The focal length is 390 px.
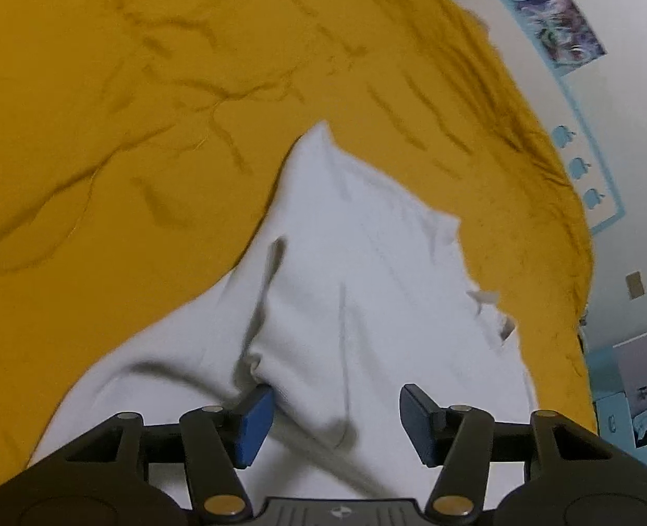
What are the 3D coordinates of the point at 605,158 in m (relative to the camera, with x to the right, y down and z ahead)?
(1.310, -0.531, 1.447)

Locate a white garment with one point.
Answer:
(364, 265)

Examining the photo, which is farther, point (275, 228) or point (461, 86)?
point (461, 86)

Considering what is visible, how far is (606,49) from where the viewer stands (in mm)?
1246

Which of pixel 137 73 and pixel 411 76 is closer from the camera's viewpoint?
pixel 137 73

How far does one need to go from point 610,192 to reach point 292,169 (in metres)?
1.860

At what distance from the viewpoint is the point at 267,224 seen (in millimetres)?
222

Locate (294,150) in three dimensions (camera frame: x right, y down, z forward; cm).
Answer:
(-2.1, -8.2, 27.7)

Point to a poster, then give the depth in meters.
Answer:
(562,25), 1.296 meters

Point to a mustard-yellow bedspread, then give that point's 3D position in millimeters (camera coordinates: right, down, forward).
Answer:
(77, 108), at (-118, -77, 151)

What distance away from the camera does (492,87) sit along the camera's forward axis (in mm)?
1219

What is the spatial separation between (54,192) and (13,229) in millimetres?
25

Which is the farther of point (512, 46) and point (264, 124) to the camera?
point (512, 46)

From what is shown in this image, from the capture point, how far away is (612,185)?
1464 millimetres

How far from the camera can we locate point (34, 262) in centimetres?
11.7

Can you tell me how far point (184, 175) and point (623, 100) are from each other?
6.472 feet

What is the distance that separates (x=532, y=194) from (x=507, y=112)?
0.320 metres

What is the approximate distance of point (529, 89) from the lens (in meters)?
1.471

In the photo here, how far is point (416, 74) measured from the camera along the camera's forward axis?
853 millimetres

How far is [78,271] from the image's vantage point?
133mm
